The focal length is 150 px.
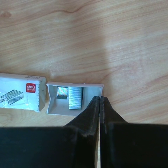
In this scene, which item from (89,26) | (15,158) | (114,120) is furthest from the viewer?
(89,26)

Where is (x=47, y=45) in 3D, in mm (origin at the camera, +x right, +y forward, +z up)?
(-34, 146, 37)

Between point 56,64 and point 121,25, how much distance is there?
72 mm

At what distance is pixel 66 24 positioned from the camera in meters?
0.14

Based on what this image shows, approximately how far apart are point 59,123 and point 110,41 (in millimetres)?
102

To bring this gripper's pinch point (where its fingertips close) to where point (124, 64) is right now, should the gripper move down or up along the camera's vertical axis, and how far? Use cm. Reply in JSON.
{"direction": "up", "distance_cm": 3.7}

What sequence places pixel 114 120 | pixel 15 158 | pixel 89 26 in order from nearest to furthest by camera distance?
pixel 15 158 < pixel 114 120 < pixel 89 26

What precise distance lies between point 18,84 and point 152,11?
136 millimetres

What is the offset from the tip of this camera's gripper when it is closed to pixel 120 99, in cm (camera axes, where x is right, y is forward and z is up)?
(2.9, 0.5, 0.1)

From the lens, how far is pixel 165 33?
0.13 meters

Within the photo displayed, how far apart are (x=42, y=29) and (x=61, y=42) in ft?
0.07

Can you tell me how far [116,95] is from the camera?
15.4 cm

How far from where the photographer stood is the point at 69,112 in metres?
0.15

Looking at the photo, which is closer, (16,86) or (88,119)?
(88,119)

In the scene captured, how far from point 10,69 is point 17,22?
0.05 m

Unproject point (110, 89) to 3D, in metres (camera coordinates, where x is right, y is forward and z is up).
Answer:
(0.027, 0.152, -0.006)

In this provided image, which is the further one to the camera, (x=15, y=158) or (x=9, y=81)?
(x=9, y=81)

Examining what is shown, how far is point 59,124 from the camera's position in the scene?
0.554ft

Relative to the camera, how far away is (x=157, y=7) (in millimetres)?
128

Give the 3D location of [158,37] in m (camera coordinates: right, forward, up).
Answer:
(0.071, 0.134, 0.044)

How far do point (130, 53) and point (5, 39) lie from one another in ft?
0.39

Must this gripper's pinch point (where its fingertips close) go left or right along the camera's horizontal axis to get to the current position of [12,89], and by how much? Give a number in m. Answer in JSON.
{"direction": "left", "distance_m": 0.073}

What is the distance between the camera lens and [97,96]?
0.14 metres

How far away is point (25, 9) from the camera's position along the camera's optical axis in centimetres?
13.9

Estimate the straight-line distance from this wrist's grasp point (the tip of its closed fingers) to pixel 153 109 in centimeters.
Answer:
6.6

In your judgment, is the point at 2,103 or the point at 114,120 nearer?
the point at 114,120

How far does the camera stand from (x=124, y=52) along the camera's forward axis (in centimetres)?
14.1
